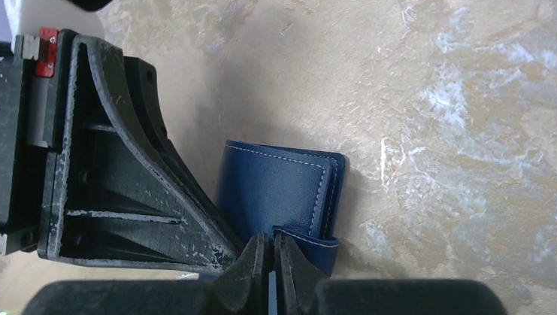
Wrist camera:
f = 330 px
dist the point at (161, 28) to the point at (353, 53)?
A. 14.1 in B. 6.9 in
B. 6.9 in
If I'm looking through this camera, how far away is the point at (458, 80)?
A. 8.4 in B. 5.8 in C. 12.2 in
B. 5.8 in
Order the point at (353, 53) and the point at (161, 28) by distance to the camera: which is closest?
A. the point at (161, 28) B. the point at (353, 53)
B. the point at (353, 53)
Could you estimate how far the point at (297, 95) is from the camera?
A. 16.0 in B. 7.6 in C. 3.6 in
B. 7.6 in
